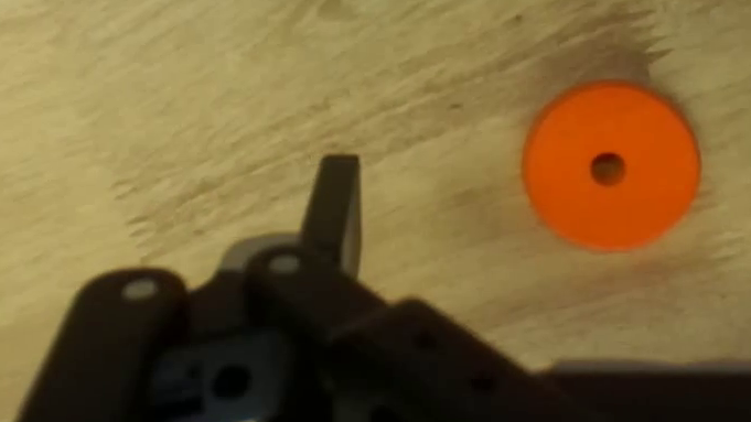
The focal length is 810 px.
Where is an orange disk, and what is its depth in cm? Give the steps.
Pixel: (609, 150)
Opposite edges: (548, 105), (671, 227)
Span in the image = √((671 − 548)² + (227 − 105)²) = 173 px
Physical span ≈ 3.7 cm
Depth = focal length × physical span / span in the image = 810 × 3.7 / 173 = 17.3 cm
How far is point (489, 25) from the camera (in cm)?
18.3
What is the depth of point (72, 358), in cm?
9.4
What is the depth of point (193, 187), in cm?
19.8
